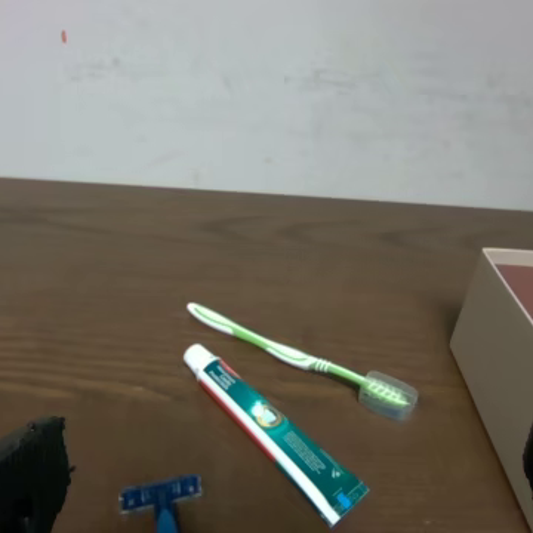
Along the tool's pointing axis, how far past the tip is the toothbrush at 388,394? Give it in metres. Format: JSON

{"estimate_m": 0.18}

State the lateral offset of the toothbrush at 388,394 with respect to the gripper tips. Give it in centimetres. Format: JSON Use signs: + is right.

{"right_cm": 7}

